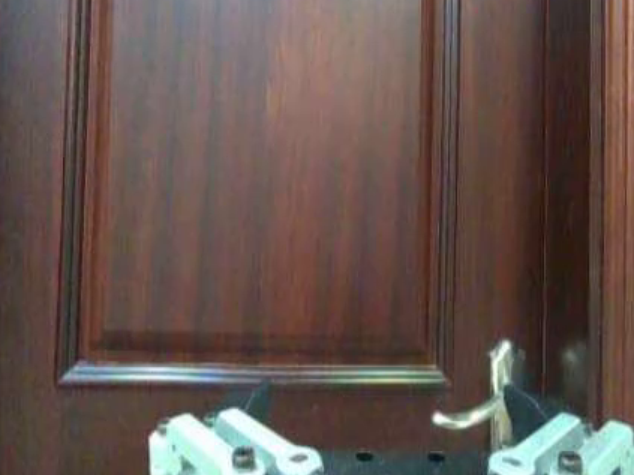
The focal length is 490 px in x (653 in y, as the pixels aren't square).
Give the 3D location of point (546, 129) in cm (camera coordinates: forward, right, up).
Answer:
(54.3, 26.7, 9.4)

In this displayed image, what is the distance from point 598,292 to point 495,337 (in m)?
0.125

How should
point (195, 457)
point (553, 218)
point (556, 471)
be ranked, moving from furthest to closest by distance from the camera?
point (553, 218)
point (195, 457)
point (556, 471)

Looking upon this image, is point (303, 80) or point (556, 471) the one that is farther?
point (303, 80)

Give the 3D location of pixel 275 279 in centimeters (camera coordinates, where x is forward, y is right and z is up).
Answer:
(54.6, -4.5, -3.5)

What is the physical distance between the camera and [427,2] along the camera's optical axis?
55.8 centimetres

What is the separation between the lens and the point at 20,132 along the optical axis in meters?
0.545

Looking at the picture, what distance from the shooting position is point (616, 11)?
0.452 m

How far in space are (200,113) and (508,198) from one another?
1.176 ft

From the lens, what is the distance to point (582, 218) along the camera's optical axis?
471mm

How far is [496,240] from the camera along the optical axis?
1.796ft

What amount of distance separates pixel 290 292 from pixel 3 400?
30.6 cm

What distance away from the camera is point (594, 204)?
45.6cm

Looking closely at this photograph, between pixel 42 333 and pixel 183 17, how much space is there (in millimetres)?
295

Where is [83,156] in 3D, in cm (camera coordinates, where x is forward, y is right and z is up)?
(54.8, -24.9, 6.5)

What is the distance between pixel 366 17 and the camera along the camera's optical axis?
0.558 meters

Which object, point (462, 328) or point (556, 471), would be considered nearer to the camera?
point (556, 471)

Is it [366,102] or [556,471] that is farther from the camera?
[366,102]

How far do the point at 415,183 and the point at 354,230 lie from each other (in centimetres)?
8.1

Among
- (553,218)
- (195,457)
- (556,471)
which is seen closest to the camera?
(556,471)

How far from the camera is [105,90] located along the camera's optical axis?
21.73 inches

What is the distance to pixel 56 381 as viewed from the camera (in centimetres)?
53.9

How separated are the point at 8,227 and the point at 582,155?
601 millimetres
